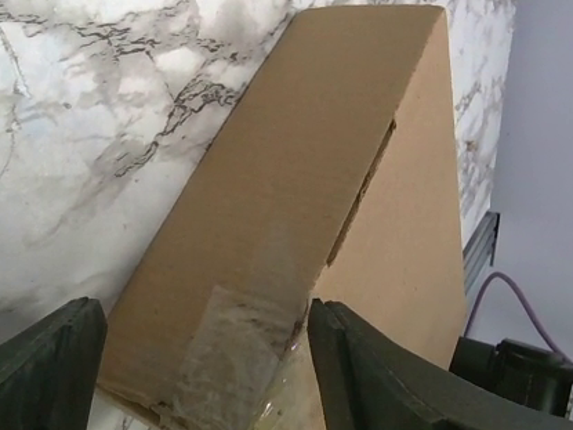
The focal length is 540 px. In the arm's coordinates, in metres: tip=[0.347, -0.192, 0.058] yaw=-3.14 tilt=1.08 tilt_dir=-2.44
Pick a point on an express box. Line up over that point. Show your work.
Express box: at (337, 210)
Where the gripper would land: (100, 283)
Offset right in the image ≈ 0.045 m
Offset up in the image ≈ 0.023 m
Image right, in the arm's axes = (cos(yaw), sin(yaw)) = (cos(-3.14), sin(-3.14)) = (-1.000, -0.002)
Image up, in the arm's axes = (-sin(yaw), cos(yaw)) = (0.002, -1.000)
Move = offset right × image right + offset up × image up = 0.045 × (-1.000, -0.002) + 0.023 × (0.002, -1.000) = (-0.045, -0.023) m
Goal = tip + move = (0.347, -0.192) + (-0.045, -0.023) = (0.302, -0.215) m
Distance to move = √((-0.045)² + (-0.023)²) = 0.051 m
Lined up before moving (within 0.02 m)? 0.051 ≥ 0.02, so no
